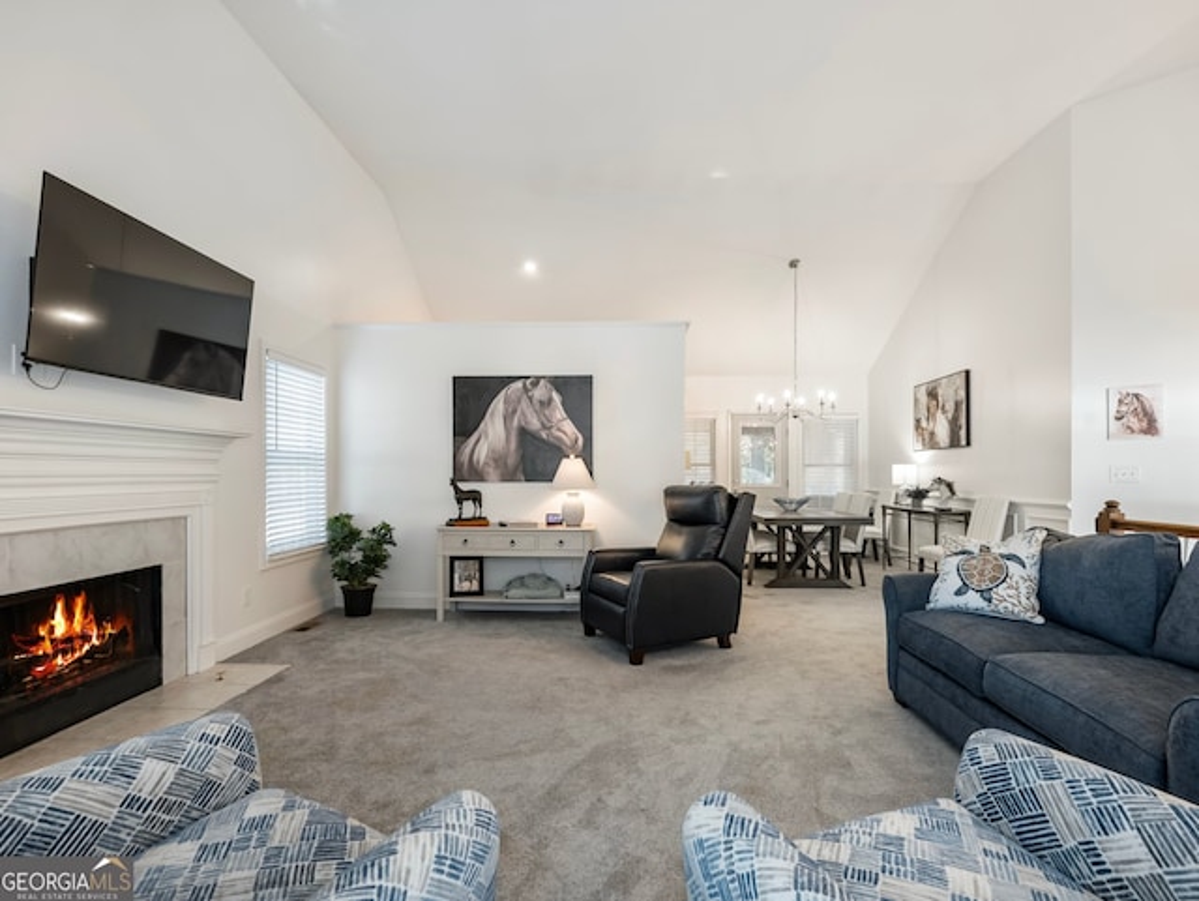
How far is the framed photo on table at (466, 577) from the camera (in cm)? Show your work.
Opposite edges: (466, 556), (466, 597)
Real size ≈ 31.5 cm
Size in the image = 597 - 556 = 41 px
Focal length ≈ 600 px
Distance from the camera = focal length · real size / size in the image = 600 · 31.5 / 41 = 461.0 cm
